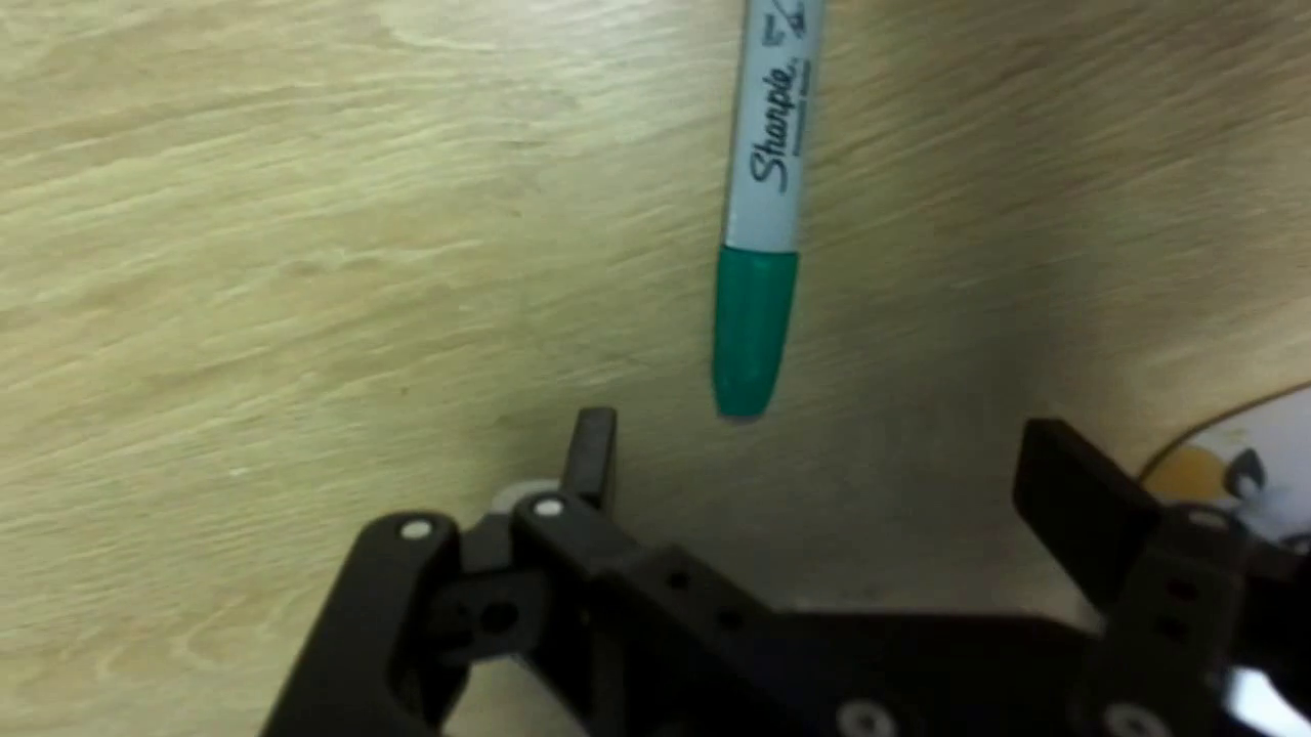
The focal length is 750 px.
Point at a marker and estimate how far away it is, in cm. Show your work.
Position in the image: (766, 205)
Edge pixels: (725, 204), (798, 212)
Size in pixels = sqrt((798 - 725)^2 + (212 - 204)^2) = 73 px
Real size: about 2.0 cm
Distance from the camera = focal length * real size / size in pixels = 750 * 2.0 / 73 = 20.5 cm
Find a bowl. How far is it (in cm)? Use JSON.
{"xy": [1275, 462], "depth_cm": 27.0}
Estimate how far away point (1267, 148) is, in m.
0.229
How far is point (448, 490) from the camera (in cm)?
24.3
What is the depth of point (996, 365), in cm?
24.7
